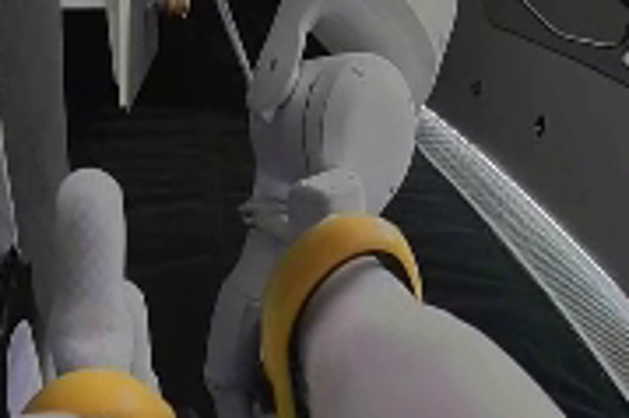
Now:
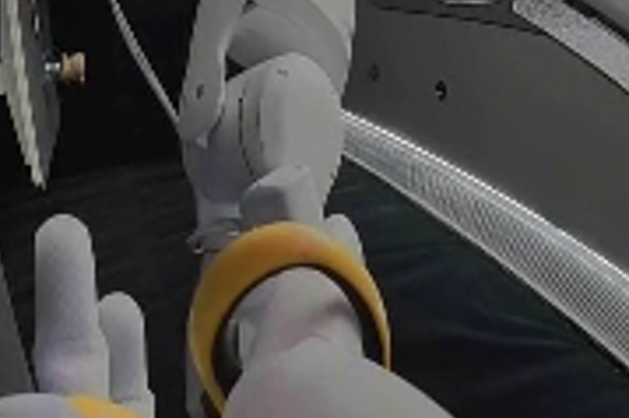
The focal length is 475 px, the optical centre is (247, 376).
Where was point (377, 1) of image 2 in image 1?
[491, 16]
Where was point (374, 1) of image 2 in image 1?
[487, 15]
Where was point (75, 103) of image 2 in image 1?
[173, 37]
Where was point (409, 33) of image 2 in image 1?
[517, 57]
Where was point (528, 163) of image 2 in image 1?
[613, 225]
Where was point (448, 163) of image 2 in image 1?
[532, 200]
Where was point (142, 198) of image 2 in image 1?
[223, 147]
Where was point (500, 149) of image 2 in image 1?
[587, 202]
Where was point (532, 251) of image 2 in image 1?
[599, 315]
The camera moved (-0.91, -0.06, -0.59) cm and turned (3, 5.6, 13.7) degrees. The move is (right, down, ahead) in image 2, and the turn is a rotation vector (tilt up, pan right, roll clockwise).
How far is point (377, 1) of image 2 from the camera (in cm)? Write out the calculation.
Match in image 1: (491, 16)
Lens distortion: too large to triangulate
Depth ~ 210.0 cm
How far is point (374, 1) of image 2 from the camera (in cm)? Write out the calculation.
Match in image 1: (487, 15)
Lens distortion: too large to triangulate
Depth ~ 212.3 cm
